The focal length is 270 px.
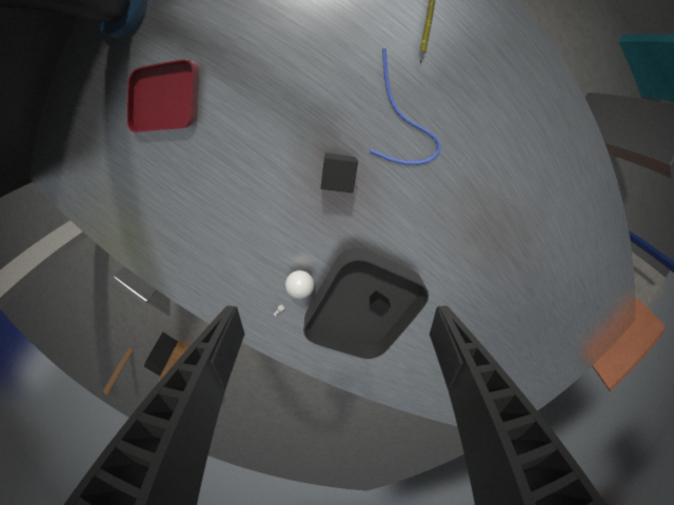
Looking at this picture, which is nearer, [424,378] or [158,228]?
[158,228]

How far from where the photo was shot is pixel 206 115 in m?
0.30

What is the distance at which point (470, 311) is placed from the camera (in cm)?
47.4

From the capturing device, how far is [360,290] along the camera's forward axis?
1.425 ft

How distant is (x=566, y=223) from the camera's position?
38.9 centimetres

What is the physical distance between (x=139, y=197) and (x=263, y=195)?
213 millimetres

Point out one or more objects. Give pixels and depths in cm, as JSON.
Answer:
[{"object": "cube", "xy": [339, 173], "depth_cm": 30.9}, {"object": "ball", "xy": [299, 284], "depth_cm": 38.2}, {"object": "block", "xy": [379, 301], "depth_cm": 41.8}, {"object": "pen", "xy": [427, 28], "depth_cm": 24.8}, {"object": "tray", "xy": [353, 309], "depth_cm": 45.3}]

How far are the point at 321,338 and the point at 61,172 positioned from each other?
59.8 cm

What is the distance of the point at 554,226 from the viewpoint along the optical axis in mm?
392

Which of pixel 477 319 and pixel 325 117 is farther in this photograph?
pixel 477 319

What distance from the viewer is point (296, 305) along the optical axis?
0.45 meters

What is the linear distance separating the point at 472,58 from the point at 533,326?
1.898 ft

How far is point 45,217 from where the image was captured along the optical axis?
4.037ft

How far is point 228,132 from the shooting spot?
1.031ft

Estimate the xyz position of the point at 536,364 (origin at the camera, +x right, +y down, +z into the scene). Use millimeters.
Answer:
(584, 328, 598)

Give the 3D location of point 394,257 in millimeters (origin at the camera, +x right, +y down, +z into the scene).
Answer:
(88, 7, 411)

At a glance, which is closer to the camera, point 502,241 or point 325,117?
point 325,117

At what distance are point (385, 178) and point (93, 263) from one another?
2.17 metres
